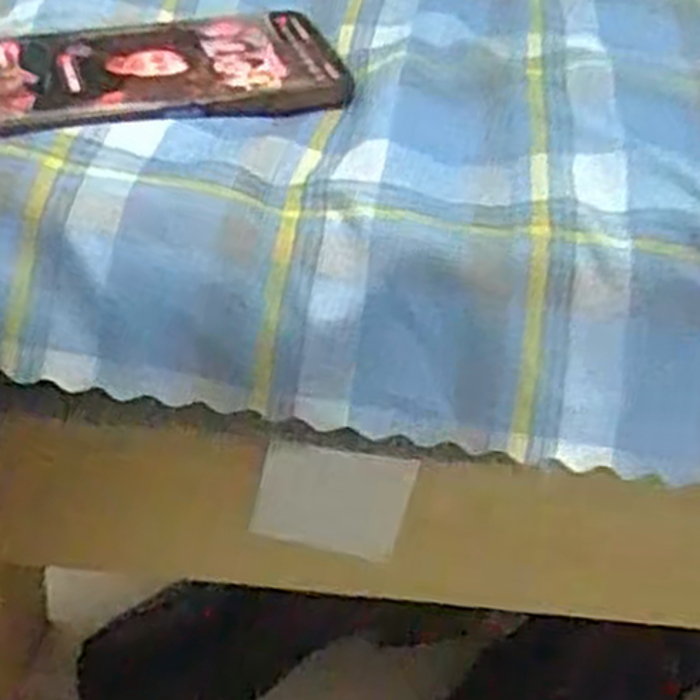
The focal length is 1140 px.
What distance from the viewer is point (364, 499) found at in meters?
0.480

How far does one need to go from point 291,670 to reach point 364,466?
0.291 metres

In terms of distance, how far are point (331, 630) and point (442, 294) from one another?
40.4cm

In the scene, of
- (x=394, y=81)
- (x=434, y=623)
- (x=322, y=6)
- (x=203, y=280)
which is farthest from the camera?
(x=434, y=623)

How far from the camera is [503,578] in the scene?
1.704 ft

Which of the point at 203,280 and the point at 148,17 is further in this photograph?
the point at 148,17

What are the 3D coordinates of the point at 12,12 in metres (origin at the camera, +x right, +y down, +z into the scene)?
(-0.150, -0.150, 0.488)

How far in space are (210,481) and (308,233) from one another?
0.591 ft

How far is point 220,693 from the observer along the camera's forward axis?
70.9cm

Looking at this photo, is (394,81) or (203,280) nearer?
(203,280)

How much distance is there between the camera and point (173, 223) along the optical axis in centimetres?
37.2

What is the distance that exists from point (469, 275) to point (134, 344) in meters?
0.112

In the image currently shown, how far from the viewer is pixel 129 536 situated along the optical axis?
1.755 feet

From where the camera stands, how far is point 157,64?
45.0 cm

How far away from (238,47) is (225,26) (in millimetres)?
19

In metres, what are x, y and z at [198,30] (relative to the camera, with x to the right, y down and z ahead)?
(-0.064, -0.135, 0.470)

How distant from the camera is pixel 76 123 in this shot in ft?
1.326

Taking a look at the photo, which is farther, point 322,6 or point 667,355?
point 322,6

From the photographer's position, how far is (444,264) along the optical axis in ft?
1.212

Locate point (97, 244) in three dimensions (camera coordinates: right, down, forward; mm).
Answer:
(-83, -35, 368)

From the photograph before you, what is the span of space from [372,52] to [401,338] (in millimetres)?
150

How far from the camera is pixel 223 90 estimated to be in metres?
0.439

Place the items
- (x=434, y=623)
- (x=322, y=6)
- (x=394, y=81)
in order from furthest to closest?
(x=434, y=623) > (x=322, y=6) > (x=394, y=81)
